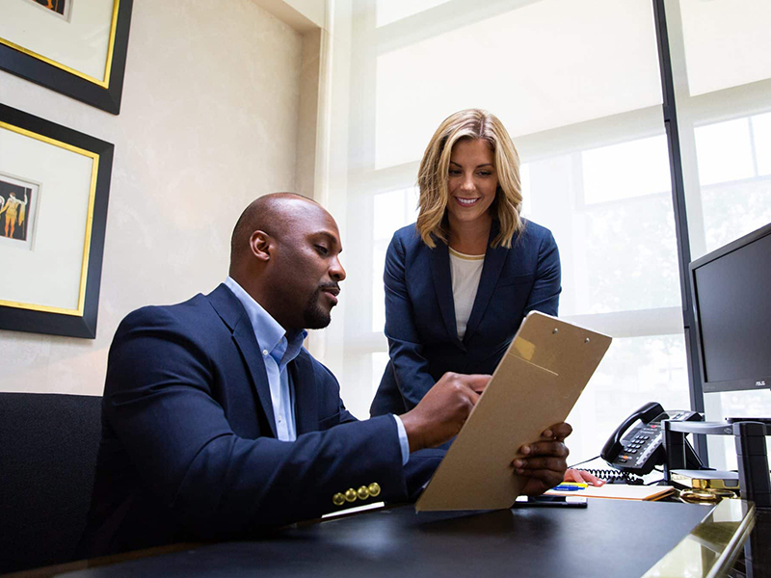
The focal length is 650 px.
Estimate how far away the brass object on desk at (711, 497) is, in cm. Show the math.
Edge pixels: (678, 496), (736, 496)
Real size across the view ~ 10.5 cm
Size in the image = 736 - 678 = 58 px
Depth = focal length * real size / size in the image = 650 * 10.5 / 58 = 117.7 cm
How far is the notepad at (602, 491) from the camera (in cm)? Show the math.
Edge pixels: (550, 490), (670, 493)
Real size across the view ~ 22.7 cm
Size in the image = sqrt((670 - 550)**2 + (493 - 490)**2) = 120 px
Depth = focal length * real size / size in the image = 650 * 22.7 / 120 = 123.0 cm
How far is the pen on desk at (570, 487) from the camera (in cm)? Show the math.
Edge pixels: (554, 486), (588, 486)
Real size across the view ~ 6.7 cm
Size in the image = 588 - 554 = 34 px
Depth = focal length * real size / size in the image = 650 * 6.7 / 34 = 128.1 cm
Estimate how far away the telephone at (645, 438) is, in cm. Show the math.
Edge pixels: (600, 457), (699, 457)
Real size across the view ~ 27.7 cm
Size in the image = 699 - 600 = 99 px
Depth = focal length * real size / size in the image = 650 * 27.7 / 99 = 181.9 cm
